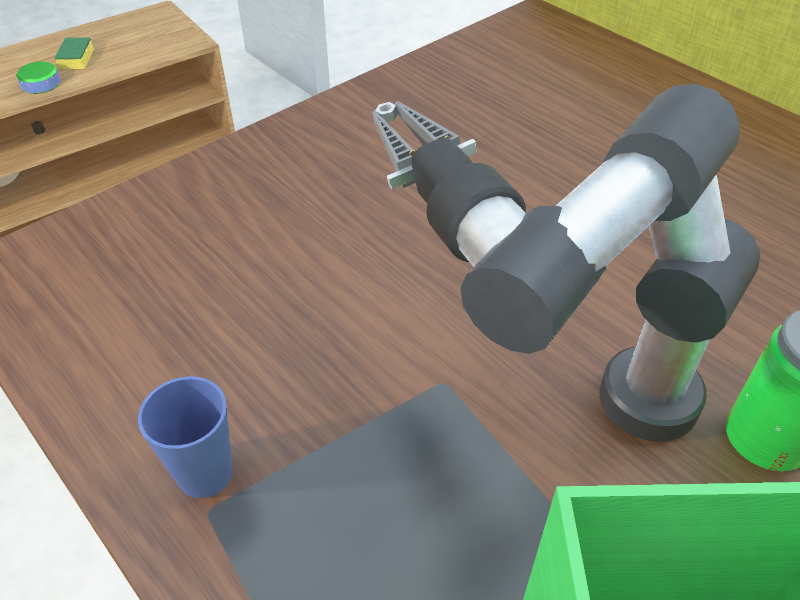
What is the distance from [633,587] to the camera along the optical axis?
57.1 centimetres

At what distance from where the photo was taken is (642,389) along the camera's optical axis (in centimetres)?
73.5

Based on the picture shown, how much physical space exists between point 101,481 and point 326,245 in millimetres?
383

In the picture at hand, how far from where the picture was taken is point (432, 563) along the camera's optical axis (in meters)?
0.667

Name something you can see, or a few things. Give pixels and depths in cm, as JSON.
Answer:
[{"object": "nut", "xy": [387, 111], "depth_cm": 75.2}]

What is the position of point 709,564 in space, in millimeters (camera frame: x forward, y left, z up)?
(544, -222, -190)

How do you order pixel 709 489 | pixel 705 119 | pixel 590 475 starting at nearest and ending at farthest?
pixel 709 489 → pixel 705 119 → pixel 590 475

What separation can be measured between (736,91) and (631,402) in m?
0.690

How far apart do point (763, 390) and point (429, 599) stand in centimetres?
34.9

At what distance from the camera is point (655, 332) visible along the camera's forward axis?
68.4 centimetres

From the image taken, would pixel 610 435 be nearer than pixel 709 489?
No

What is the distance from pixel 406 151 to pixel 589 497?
35.2 centimetres

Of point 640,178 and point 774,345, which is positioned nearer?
point 640,178

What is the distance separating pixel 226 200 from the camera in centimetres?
100.9

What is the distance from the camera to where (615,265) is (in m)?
0.924

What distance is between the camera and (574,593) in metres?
0.430

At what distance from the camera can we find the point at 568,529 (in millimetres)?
454

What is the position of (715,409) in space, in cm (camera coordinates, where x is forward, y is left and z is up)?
(77.9, -32.4, -11.2)
